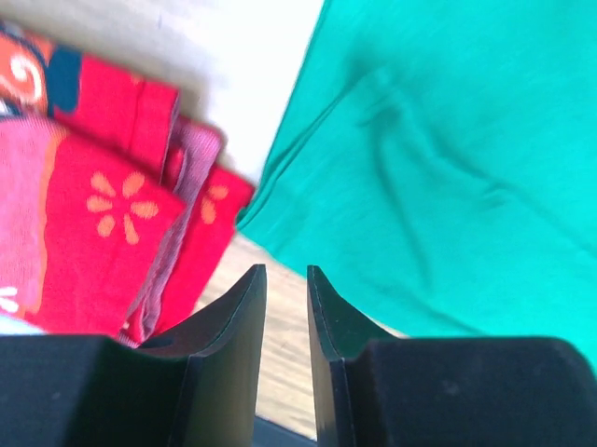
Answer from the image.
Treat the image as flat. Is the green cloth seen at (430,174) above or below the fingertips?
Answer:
The green cloth seen at (430,174) appears above the fingertips in the image.
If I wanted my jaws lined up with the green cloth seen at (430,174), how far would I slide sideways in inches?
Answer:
Close to 3.3 inches to the right.
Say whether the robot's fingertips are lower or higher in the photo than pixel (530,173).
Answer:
In the photo, the robot's fingertips appear lower than pixel (530,173).
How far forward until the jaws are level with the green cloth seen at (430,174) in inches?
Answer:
The green cloth seen at (430,174): 3.3 inches.
